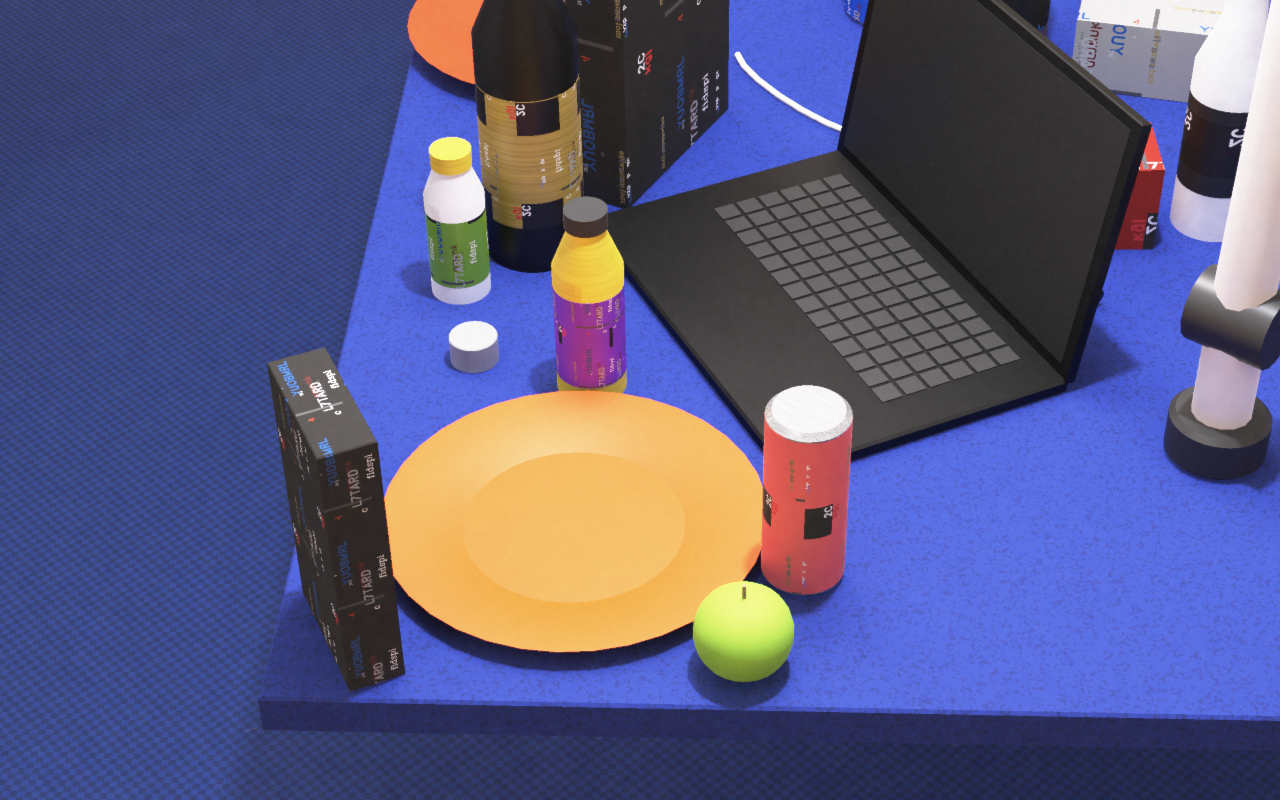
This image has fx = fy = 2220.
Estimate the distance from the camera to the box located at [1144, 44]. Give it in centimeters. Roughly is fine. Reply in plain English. About 183 cm from the camera.
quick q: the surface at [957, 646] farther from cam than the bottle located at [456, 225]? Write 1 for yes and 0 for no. 0
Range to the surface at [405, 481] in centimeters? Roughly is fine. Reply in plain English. Roughly 147 cm.
